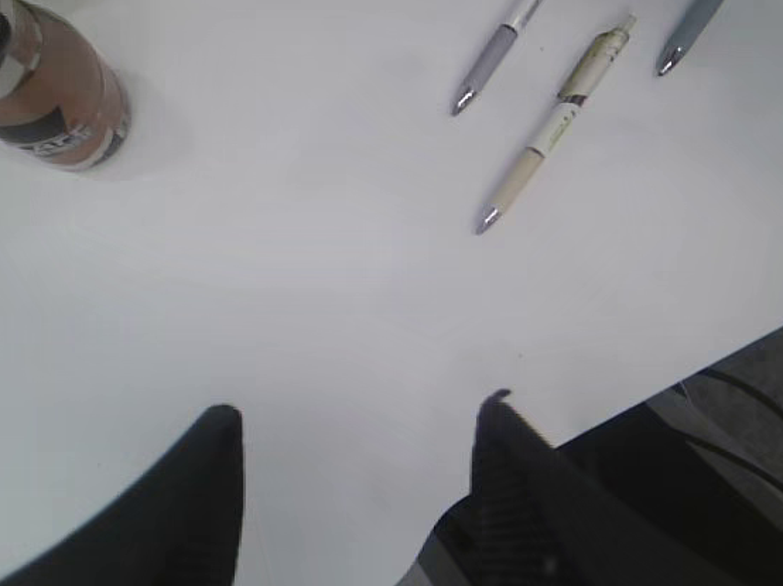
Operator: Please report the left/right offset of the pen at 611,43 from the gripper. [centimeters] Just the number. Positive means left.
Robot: -14.1
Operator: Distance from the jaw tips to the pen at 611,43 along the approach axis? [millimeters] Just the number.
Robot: 303
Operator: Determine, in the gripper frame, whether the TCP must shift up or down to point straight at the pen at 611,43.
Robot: up
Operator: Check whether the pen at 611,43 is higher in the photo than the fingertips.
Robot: yes
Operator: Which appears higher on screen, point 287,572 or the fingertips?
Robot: the fingertips
